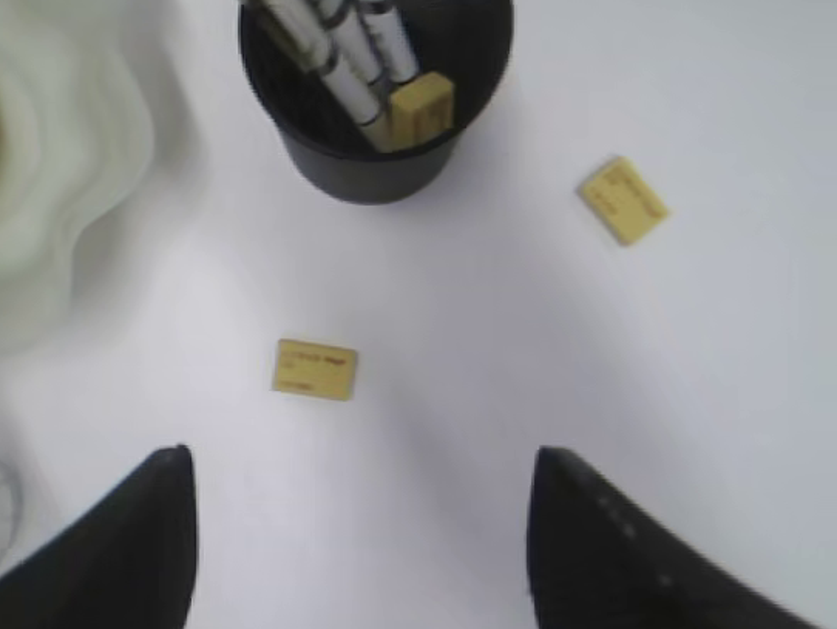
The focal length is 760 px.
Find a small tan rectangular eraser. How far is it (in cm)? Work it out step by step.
Position in the image: (317, 371)
Endpoints: (277, 364), (354, 376)
Size in pixels = √((354 - 277)² + (376 - 364)²) = 78 px
Real size ≈ 3.2 cm
Depth = focal length × real size / size in pixels = 760 × 3.2 / 78 = 31.2 cm
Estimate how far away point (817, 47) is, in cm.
31.9
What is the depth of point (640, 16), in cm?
32.0
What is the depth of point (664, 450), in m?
0.320
